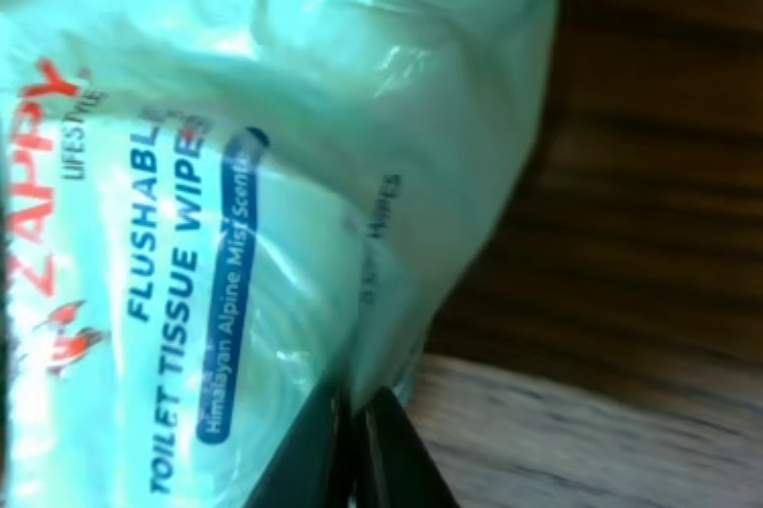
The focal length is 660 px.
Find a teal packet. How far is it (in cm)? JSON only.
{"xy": [265, 84], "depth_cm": 8.2}
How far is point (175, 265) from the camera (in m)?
0.084
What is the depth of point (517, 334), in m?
0.101
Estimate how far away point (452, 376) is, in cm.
10.8
